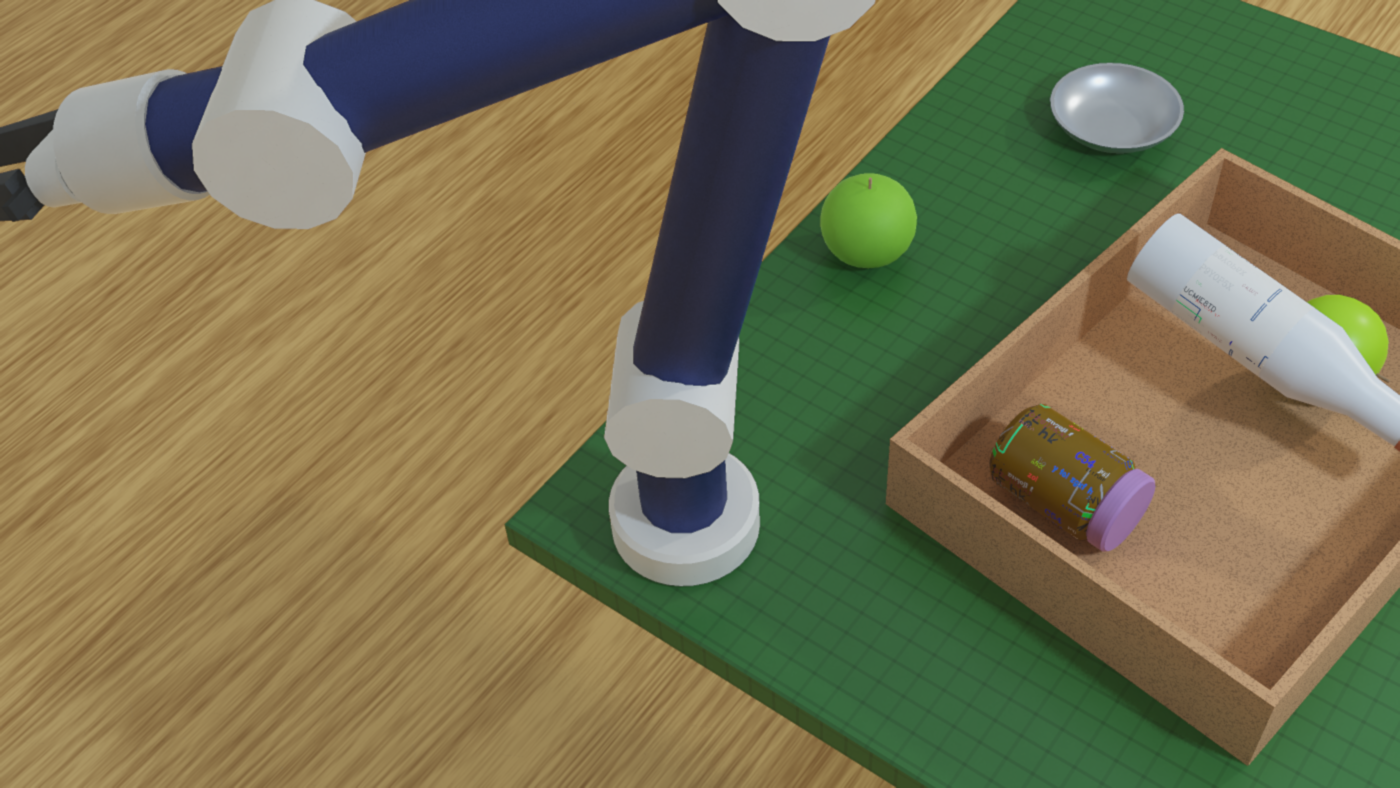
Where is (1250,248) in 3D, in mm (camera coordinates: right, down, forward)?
(445, -117, 1314)

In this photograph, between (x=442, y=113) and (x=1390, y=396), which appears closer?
(x=442, y=113)

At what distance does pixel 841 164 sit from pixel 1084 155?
104.3 cm

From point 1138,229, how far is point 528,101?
1489 millimetres

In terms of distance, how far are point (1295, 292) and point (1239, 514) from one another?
9.05 inches

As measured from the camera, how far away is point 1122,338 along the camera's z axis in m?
1.258

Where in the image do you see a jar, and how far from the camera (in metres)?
(1071, 477), 1.100 metres

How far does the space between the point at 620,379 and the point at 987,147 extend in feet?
1.747

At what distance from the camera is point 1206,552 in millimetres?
1128

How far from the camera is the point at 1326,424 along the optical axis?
1195mm

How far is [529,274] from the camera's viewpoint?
2307mm

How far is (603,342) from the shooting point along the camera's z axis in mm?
2217

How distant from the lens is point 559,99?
255.2cm

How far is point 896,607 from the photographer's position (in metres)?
1.114

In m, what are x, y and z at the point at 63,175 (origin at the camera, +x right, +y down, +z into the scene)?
(-0.337, -0.116, 0.862)

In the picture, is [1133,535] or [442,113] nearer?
[442,113]

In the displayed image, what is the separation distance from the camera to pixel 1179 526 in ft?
3.749

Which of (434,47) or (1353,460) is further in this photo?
(1353,460)
